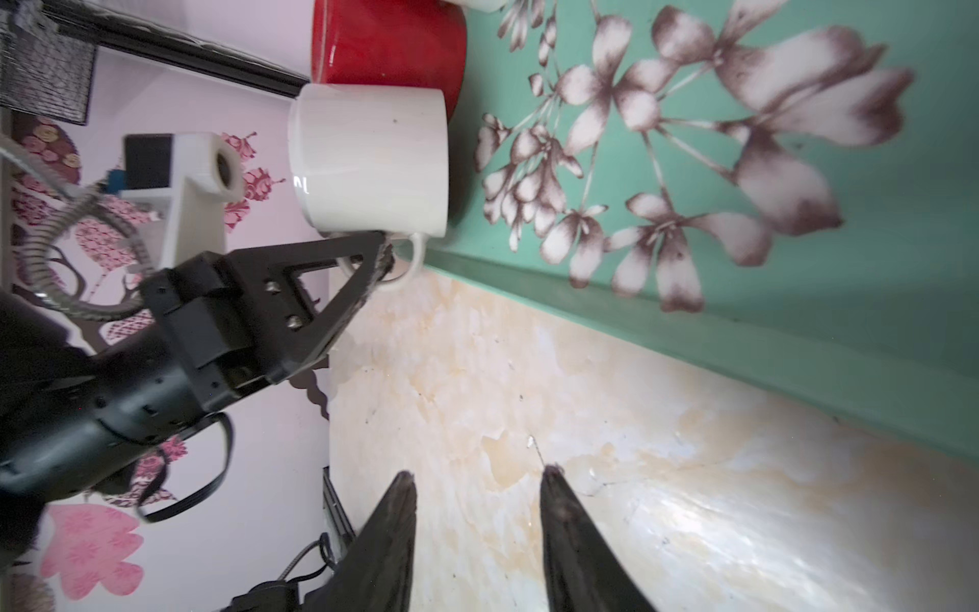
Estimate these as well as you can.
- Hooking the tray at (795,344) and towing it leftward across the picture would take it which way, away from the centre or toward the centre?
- toward the centre
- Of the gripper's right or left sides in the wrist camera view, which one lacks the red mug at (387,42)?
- right
